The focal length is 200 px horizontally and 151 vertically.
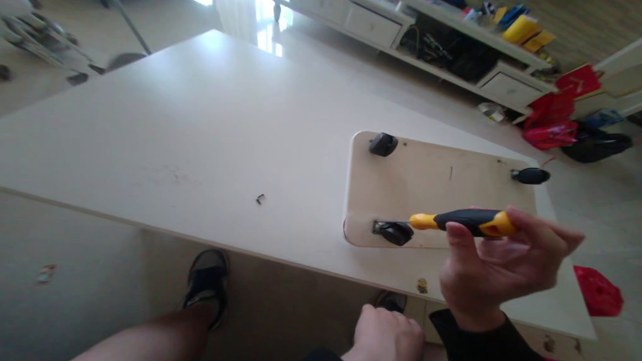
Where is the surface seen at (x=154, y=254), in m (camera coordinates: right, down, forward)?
(-0.497, 0.296, 0.602)

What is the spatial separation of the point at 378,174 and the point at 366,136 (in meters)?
0.10

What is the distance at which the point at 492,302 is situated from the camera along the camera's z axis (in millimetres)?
148

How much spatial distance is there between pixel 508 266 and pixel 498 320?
8.2cm

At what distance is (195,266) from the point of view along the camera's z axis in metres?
0.60

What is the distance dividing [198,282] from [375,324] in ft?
1.75

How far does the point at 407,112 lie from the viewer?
1275mm

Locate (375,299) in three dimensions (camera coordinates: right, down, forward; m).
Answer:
(0.194, 0.562, 0.633)

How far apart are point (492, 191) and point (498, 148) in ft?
1.56

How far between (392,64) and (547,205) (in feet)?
5.68

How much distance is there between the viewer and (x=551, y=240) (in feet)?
0.39

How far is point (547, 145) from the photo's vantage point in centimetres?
160.1

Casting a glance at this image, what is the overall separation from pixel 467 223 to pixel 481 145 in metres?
0.77

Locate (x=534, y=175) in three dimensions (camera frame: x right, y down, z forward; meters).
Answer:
(0.467, -0.015, 0.396)

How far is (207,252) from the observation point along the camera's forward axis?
623 millimetres

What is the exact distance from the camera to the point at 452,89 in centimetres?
171.8

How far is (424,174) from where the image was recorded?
0.38 meters

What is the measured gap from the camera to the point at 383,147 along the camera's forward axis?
33.5 centimetres
